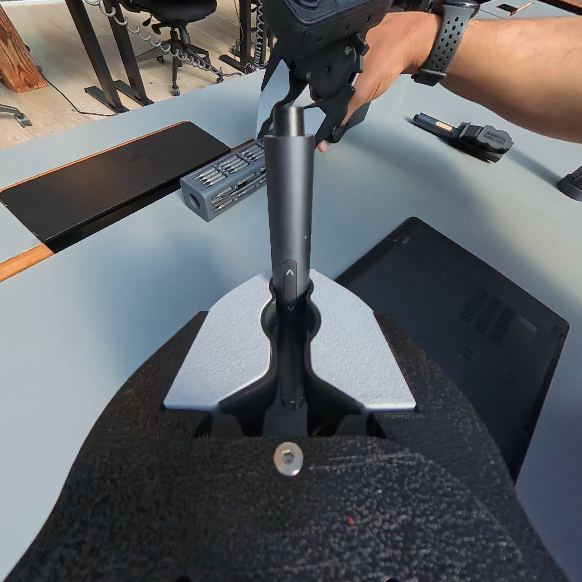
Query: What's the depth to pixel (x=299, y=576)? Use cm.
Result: Approx. 3.6 cm.
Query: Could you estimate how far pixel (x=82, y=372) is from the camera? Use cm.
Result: Approx. 19.2 cm.
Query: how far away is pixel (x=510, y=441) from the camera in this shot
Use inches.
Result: Approx. 8.0 in.
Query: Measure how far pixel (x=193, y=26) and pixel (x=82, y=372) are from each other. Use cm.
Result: Approx. 372.4 cm.
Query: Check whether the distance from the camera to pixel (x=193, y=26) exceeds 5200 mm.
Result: Nope.
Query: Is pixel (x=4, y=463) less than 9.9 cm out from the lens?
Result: Nope.
